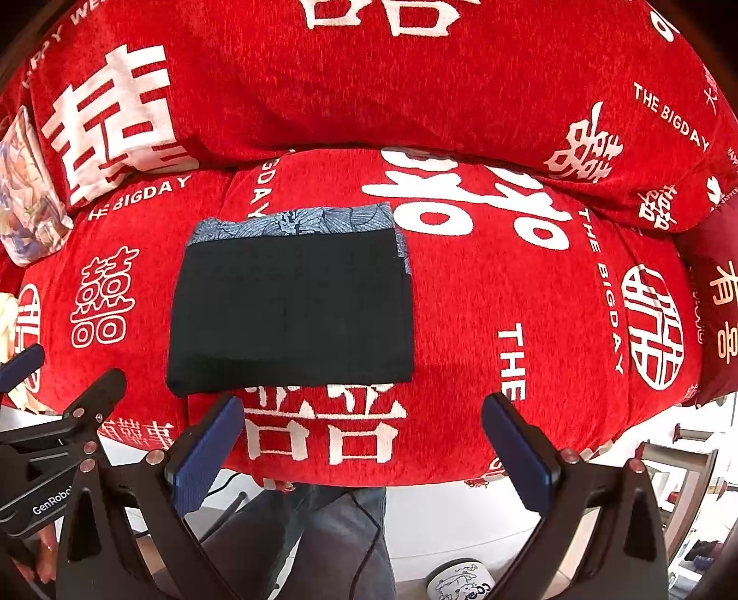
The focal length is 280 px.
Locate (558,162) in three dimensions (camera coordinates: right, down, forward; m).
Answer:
(0.357, -0.275, 0.367)

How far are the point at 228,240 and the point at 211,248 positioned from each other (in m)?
0.02

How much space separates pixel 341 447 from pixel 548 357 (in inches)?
12.42

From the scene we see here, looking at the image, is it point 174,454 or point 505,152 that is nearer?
point 174,454

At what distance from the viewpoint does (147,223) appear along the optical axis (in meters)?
0.38

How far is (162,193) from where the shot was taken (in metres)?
0.40

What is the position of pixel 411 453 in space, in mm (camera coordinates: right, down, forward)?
(63, 179, 330)

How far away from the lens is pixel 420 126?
352 millimetres

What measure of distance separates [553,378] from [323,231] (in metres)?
0.38

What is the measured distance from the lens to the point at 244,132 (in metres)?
0.37

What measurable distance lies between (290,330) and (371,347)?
8.2 centimetres

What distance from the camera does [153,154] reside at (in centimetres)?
32.9

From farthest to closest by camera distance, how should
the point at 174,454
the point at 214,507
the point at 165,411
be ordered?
the point at 214,507
the point at 165,411
the point at 174,454

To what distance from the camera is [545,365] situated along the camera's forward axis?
0.34 metres

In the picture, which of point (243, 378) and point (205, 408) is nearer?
point (243, 378)

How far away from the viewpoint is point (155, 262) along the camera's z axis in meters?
0.37

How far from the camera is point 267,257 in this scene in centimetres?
29.2
